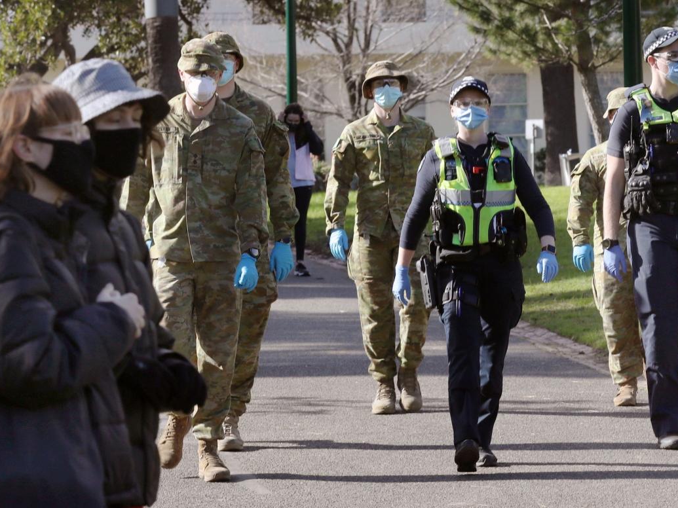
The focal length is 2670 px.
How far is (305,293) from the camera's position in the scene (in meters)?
29.2

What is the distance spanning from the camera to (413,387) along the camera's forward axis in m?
16.8

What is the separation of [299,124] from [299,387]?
12.0 m

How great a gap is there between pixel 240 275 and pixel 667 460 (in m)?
2.50

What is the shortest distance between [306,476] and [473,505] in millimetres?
1444

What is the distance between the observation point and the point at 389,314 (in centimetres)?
1681

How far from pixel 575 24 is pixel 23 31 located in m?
9.83

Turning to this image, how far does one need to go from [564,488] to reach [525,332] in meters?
11.6

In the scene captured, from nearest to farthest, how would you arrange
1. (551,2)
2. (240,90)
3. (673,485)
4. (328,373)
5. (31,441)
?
1. (31,441)
2. (673,485)
3. (240,90)
4. (328,373)
5. (551,2)

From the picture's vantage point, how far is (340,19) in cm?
6294

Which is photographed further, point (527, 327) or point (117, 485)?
point (527, 327)

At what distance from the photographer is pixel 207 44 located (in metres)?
13.2

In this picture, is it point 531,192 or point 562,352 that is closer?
point 531,192

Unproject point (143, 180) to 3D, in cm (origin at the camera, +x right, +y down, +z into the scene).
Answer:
(-97, -36, 1319)

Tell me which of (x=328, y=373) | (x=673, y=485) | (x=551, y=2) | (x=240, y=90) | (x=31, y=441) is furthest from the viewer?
(x=551, y=2)

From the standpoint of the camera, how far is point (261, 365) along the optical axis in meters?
20.3

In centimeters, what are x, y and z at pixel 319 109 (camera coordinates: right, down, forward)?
(-51, -373, 6900)

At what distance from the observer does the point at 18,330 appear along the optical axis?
18.7 ft

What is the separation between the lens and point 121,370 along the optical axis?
6516mm

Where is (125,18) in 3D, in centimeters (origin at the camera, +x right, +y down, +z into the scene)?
(-388, -428, 4847)

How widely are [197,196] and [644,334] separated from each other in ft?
8.85

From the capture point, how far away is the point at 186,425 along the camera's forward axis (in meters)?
13.0

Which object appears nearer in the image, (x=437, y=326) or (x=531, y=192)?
(x=531, y=192)
